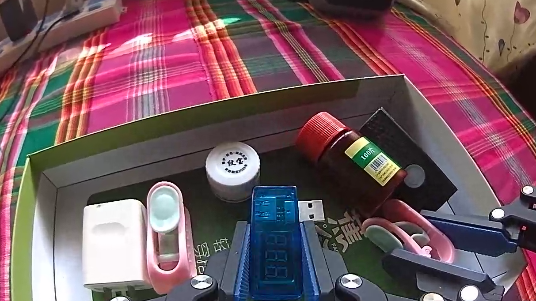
An arrow in the image starts at the white charger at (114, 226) and ends at the white cap at (232, 164). Ignoring vertical movement, which way does it point, right or left? Right
If this photo were flipped left to right, which half would the white charger appear in, left or right? Right
